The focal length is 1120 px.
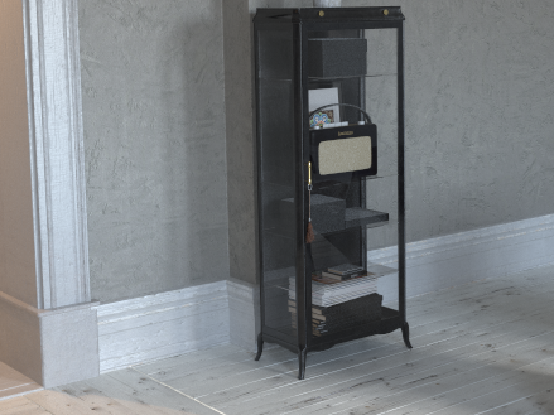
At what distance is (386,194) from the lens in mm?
4633

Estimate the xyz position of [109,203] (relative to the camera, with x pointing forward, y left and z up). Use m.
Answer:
(4.58, 0.67, 0.02)

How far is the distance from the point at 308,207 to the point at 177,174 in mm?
664

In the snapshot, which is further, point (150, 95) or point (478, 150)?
point (478, 150)

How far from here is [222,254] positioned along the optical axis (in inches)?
195

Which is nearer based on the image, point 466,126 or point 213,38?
point 213,38

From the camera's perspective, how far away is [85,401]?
4.33 m

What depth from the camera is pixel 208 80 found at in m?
4.77

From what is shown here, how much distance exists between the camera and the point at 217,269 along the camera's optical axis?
4939 millimetres

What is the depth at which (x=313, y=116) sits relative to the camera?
4.35 meters

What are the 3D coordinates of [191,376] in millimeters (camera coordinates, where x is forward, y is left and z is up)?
(4563, 340, -676)

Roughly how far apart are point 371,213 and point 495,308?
113 cm

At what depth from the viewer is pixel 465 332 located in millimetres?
5027

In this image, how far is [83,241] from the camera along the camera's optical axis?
178 inches

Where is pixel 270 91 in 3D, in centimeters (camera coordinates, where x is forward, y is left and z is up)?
(444, 2, 46)

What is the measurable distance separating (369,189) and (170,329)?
1044mm

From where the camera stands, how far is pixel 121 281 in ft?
15.3

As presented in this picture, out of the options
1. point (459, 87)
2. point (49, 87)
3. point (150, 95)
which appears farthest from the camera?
point (459, 87)

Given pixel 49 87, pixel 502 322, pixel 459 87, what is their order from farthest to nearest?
pixel 459 87 → pixel 502 322 → pixel 49 87

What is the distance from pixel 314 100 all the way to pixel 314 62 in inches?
5.8

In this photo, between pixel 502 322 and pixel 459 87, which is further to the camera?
pixel 459 87

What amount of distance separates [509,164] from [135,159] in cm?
227

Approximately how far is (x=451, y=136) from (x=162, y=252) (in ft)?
5.71
